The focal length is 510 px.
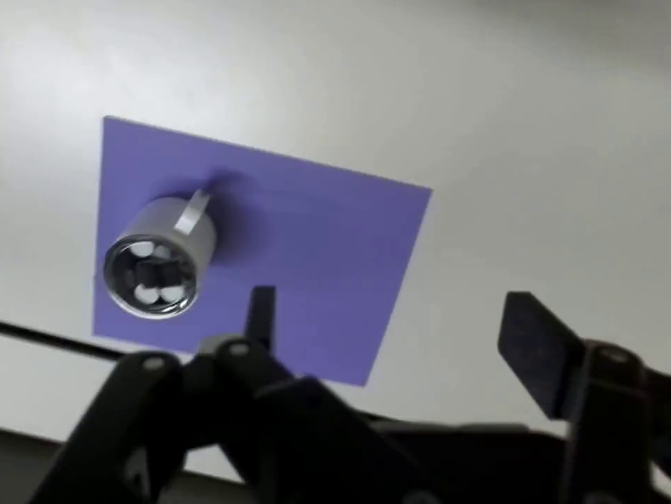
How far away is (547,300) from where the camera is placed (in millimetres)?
585

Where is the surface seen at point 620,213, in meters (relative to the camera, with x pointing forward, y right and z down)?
(0.542, 0.286, -0.038)

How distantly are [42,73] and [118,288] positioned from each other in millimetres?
209

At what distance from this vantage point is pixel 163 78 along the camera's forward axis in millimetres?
458

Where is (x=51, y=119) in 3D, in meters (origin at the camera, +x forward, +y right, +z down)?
(0.468, -0.269, -0.126)

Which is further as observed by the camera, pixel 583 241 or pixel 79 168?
pixel 583 241

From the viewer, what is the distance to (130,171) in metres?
0.50

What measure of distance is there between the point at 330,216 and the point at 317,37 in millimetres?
171

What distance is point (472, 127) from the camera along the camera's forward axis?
49.6 cm

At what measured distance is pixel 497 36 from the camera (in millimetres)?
462

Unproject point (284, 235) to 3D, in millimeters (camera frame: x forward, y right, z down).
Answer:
(535, -54, -17)

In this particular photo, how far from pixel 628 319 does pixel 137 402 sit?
62.3cm

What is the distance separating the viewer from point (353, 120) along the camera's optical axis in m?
0.49

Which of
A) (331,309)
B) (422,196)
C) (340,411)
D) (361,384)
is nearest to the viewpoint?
(340,411)

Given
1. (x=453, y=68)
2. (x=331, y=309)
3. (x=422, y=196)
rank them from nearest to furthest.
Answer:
1. (x=453, y=68)
2. (x=422, y=196)
3. (x=331, y=309)

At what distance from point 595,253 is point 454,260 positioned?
0.480ft

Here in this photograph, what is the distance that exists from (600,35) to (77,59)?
46.2cm

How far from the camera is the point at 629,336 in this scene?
24.00 inches

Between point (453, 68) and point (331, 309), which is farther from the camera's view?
point (331, 309)

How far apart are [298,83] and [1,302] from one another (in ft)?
1.35

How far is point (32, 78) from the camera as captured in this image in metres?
0.45

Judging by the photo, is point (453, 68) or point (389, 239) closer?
point (453, 68)

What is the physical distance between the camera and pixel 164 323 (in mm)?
576
